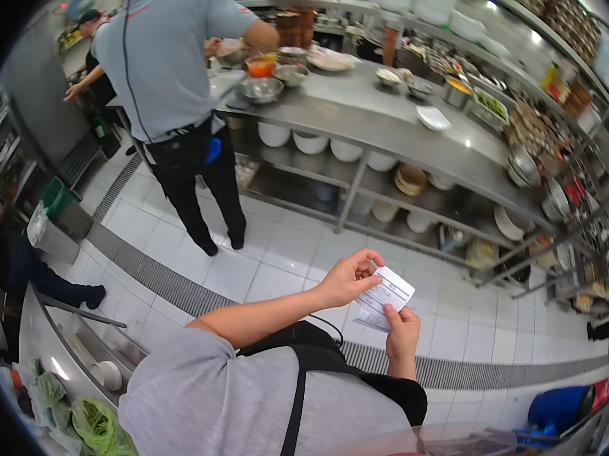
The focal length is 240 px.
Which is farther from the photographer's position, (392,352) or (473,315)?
(473,315)

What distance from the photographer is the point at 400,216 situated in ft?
4.573

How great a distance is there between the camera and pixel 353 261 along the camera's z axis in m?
0.346

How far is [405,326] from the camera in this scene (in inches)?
13.18

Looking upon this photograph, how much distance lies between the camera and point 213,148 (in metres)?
0.753

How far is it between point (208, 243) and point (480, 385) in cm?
221.1

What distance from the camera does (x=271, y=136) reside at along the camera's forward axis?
1179mm

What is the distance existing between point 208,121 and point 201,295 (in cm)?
113.4

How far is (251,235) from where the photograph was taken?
158.2 cm

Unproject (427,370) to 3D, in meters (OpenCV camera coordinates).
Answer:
(0.799, 0.964, 1.192)

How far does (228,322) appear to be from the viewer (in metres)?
0.316

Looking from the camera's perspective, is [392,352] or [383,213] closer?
[392,352]

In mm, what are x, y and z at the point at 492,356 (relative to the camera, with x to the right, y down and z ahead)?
(1422, 1021, 1162)

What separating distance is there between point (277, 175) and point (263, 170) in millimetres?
184

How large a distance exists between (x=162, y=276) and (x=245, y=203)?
810 mm

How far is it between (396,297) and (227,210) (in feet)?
3.552

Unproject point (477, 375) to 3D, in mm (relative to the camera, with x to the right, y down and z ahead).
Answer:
(1238, 1109, 1100)

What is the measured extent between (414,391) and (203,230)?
1.383m

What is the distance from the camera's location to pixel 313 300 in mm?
335

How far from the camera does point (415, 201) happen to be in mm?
1195
